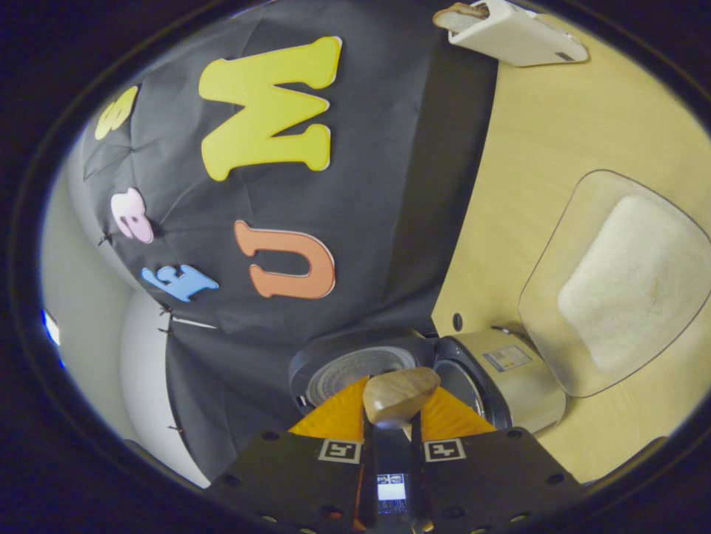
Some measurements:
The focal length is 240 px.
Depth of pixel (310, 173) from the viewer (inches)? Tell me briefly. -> About 18.9 inches.
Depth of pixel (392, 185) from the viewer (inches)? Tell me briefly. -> About 20.2 inches.
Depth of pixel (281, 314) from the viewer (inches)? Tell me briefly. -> About 32.2 inches.
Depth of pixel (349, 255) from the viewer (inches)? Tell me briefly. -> About 26.0 inches.
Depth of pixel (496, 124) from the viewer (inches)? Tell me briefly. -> About 15.6 inches.
